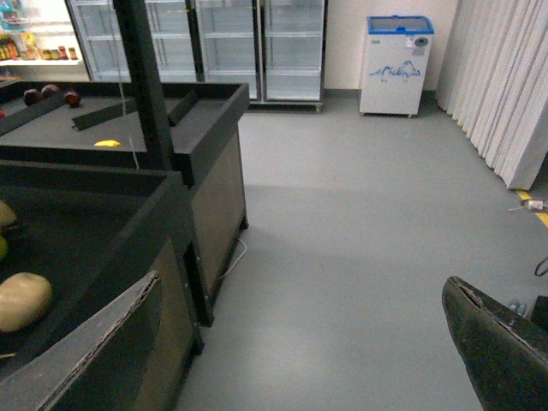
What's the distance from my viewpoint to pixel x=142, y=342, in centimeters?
Approximately 8.6 centimeters.
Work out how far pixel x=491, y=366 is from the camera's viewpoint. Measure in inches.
Approximately 3.2 inches.
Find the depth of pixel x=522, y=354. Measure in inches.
Approximately 2.8 inches.
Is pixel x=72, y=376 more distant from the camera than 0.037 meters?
Yes.
